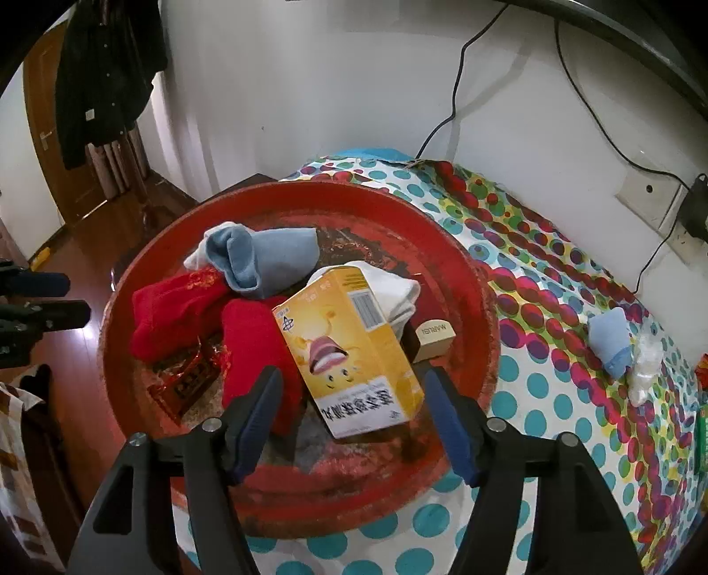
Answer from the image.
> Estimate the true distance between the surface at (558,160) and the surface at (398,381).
approx. 35.6 cm
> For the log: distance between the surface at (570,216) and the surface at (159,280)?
approx. 52.3 cm
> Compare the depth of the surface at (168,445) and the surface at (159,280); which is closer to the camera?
the surface at (168,445)
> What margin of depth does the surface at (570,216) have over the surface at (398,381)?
approx. 15.1 cm
